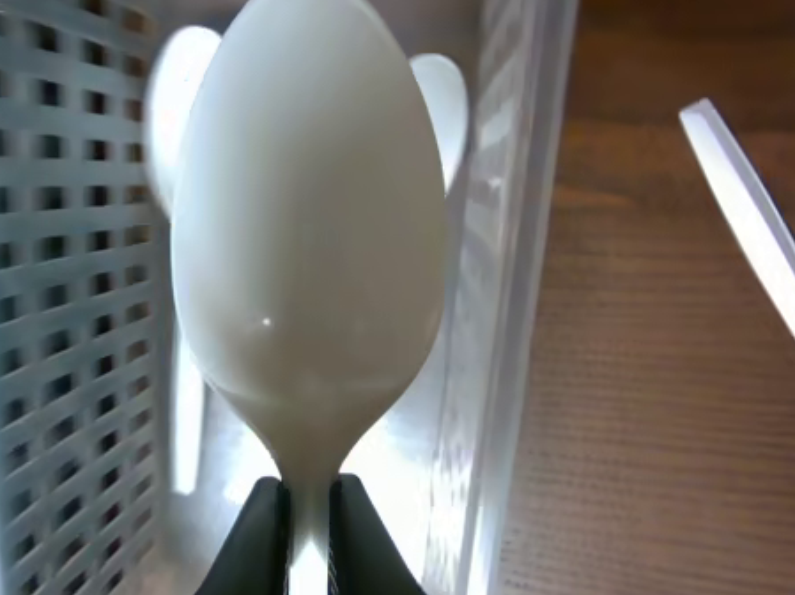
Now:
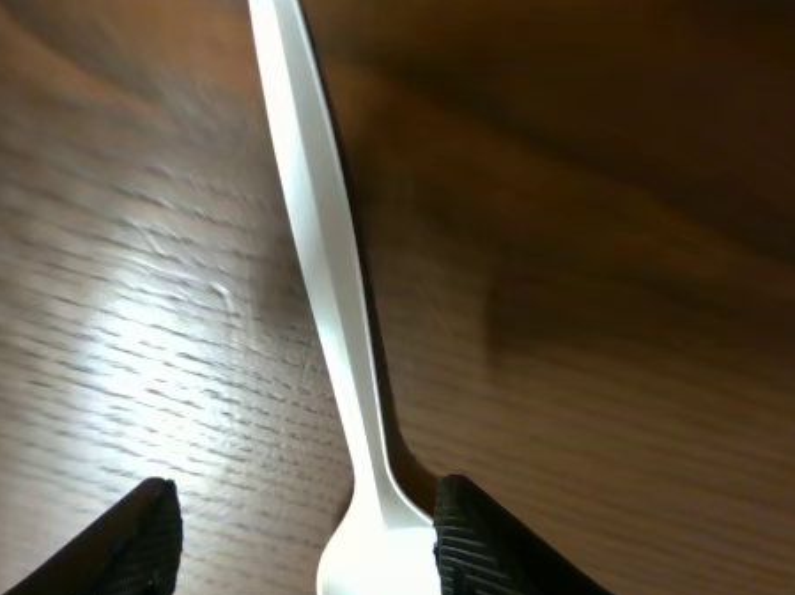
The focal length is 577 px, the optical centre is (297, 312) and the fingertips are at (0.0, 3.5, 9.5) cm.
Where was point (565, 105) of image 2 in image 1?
out of view
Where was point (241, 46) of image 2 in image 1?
[681, 153]
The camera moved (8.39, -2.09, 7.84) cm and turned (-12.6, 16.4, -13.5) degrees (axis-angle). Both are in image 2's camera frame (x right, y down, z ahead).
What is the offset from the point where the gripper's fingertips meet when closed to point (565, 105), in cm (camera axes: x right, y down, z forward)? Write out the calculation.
In image 1: out of view, so can't triangulate
Depth ≈ 10.1 cm
Right of the camera = (x - centre x) × depth / focal length = (565 - 297) × 10.1 / 577 = 4.7 cm
Down from the camera = (y - centre y) × depth / focal length = (105 - 312) × 10.1 / 577 = -3.6 cm
From the fingertips = (right, down, depth) - fingertips = (4.7, -3.6, 10.1) - (0.0, 3.5, 9.5) = (4.7, -7.1, 0.6) cm
If I closed now, would that point be between the fingertips? no
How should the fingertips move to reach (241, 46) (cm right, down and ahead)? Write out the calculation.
In image 1: (681, 153)
Lens distortion: small
Corrected for the turn = (681, 153) rotated by (12.6, -16.4, 13.5) degrees = (530, 112)
Shift in x = 530 - 241 = 289 px
Pixels from centre = 530 - 297 = 233 px
Depth = (focal length × move right - pixels from centre × move ahead) / shift = (577 × 8.39 - 233 × 7.84) / 289 = (4841.03 - 1826.72) / 289 = 3014.31 / 289 = 10.4 cm
Right of the camera = (x - centre x) × depth / focal length = (241 - 297) × 10.4 / 577 = -1.0 cm
Down from the camera = (y - centre y) × depth / focal length = (46 - 312) × 10.4 / 577 = -4.8 cm
From the fingertips = (right, down, depth) - fingertips = (-1.0, -4.8, 10.4) - (0.0, 3.5, 9.5) = (-1.0, -8.3, 0.9) cm
If I closed now, would that point be between the fingertips? no
